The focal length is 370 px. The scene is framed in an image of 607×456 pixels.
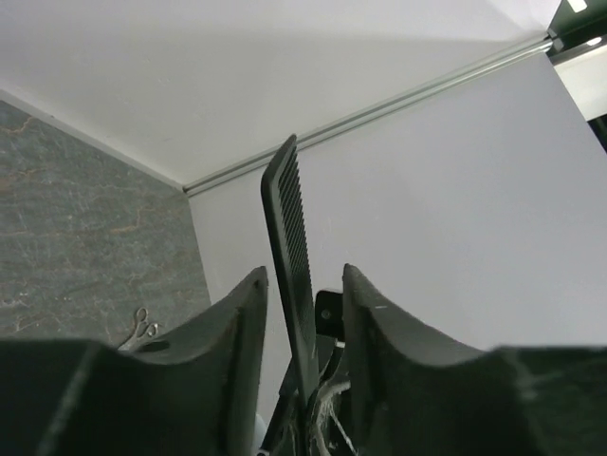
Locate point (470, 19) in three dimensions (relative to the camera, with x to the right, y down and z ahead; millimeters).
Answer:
(316, -410, 718)

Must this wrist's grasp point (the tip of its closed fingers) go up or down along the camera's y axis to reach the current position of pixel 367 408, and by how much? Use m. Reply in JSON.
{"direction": "down", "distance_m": 0.025}

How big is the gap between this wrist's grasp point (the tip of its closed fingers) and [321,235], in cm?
74.1

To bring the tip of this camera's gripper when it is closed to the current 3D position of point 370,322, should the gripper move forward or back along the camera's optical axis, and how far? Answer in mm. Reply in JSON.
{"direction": "back", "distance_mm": 59}

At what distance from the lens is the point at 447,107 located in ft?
2.844

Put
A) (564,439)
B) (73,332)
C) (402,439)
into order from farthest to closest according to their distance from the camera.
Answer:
(73,332) → (402,439) → (564,439)

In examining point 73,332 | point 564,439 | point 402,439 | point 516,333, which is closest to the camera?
point 564,439

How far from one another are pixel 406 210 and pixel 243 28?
0.501 meters

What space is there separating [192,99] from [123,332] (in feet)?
1.398

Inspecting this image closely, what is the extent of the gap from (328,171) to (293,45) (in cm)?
33.5

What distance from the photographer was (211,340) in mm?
78

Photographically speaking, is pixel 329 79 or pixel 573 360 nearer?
pixel 573 360

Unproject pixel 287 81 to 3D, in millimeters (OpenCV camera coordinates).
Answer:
(-41, -290, 727)

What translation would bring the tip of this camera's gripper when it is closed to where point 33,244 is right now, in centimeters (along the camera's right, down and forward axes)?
(-36.7, 0.2, 34.3)

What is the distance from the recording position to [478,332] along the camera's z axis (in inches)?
29.73

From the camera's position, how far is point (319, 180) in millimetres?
920

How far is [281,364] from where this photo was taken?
84.5cm

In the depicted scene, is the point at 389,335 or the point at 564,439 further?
the point at 389,335

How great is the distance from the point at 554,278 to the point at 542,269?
28 mm

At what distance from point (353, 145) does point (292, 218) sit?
83.0 centimetres

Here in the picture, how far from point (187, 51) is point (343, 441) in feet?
1.946

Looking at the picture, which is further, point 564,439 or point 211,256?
point 211,256

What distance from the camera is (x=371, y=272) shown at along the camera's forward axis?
0.840 metres

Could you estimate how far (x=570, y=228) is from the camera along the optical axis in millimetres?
747

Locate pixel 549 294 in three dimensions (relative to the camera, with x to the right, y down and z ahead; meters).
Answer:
(0.479, 0.130, 0.733)

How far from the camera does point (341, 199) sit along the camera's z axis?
894mm

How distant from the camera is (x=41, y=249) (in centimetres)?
50.0
